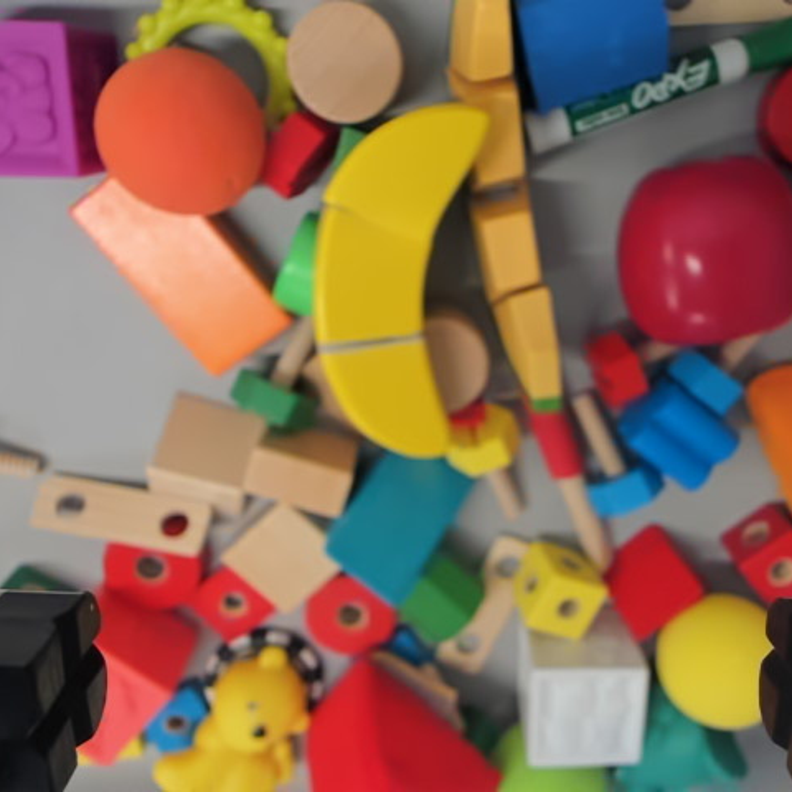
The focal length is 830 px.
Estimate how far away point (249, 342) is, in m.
0.370
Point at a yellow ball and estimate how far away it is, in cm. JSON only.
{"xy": [715, 659], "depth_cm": 38.9}
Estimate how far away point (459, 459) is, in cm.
38.2
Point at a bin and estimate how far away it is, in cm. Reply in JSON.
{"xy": [5, 332], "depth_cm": 38.4}
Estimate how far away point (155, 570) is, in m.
0.418
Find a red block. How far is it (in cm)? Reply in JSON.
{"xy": [395, 735], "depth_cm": 40.0}
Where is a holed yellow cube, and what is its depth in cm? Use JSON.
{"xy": [561, 591], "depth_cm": 40.0}
